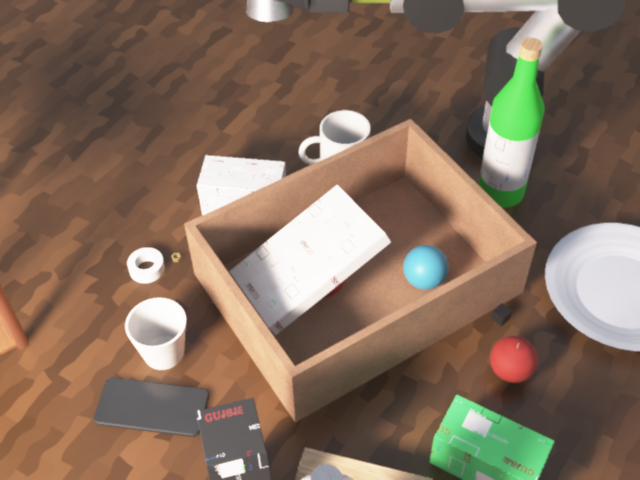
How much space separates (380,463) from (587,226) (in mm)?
512

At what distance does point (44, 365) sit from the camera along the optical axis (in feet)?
4.146

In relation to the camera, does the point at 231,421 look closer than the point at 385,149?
Yes

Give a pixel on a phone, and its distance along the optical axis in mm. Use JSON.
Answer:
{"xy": [151, 406], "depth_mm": 1210}

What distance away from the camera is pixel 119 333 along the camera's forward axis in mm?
1296

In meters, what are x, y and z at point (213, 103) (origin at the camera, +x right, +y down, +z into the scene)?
(-0.194, -0.248, 1.607)

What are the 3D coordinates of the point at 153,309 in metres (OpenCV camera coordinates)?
(-0.235, 0.098, 1.250)

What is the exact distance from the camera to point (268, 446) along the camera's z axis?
1.179 m

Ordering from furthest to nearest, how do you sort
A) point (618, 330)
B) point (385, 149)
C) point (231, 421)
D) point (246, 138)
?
1. point (246, 138)
2. point (385, 149)
3. point (618, 330)
4. point (231, 421)

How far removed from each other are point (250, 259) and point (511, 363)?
15.92 inches

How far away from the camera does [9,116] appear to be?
159.4cm

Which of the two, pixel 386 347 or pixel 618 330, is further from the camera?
pixel 618 330

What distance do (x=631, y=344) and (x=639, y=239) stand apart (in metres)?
0.200

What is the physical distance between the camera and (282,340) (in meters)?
1.280

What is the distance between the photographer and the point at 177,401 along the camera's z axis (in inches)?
47.82

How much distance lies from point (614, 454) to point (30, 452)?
0.774 meters

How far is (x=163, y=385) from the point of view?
1.231 meters

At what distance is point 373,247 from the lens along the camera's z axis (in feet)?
4.023
